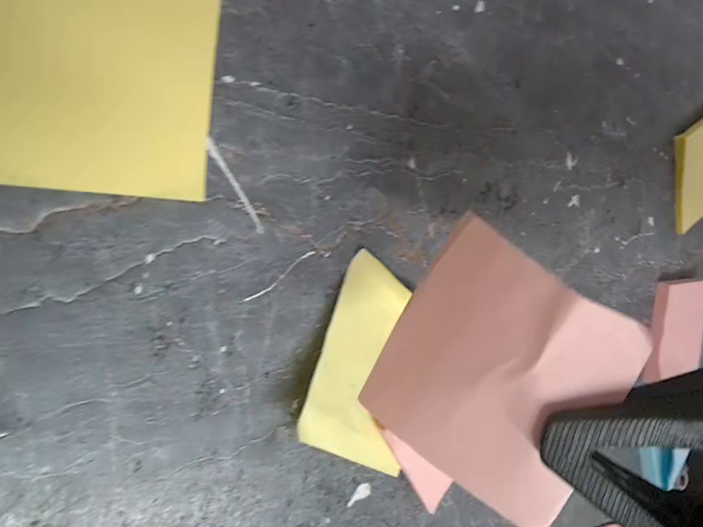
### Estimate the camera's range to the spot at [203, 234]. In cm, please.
around 20.7 cm

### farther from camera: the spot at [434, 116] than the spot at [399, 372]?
yes

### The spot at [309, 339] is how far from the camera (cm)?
around 24.1 cm

